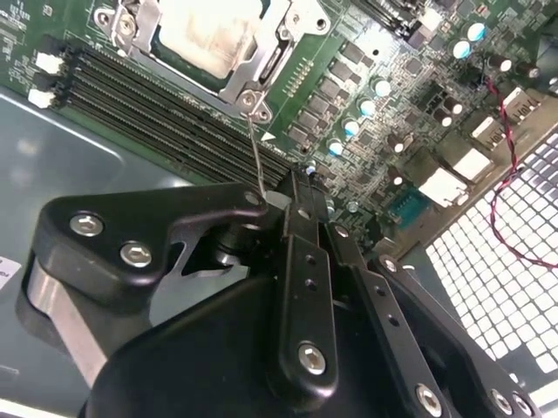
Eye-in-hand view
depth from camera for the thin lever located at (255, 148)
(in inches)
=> Roughly 8.1 in.
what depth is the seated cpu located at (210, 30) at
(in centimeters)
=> Roughly 16.8 cm.
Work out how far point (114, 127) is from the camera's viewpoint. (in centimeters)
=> Roughly 20.2 cm.
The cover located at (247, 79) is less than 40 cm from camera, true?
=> Yep.
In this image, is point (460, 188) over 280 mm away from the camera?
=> Nope.
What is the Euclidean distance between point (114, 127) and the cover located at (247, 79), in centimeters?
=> Roughly 8.5 cm.
